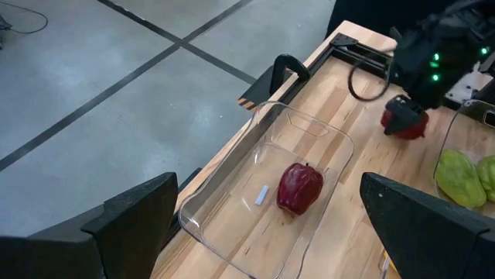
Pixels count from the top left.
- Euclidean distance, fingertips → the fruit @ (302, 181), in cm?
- 27.1 centimeters
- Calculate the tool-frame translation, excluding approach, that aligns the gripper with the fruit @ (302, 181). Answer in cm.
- right: 6.7 centimeters, down: 12.6 centimeters
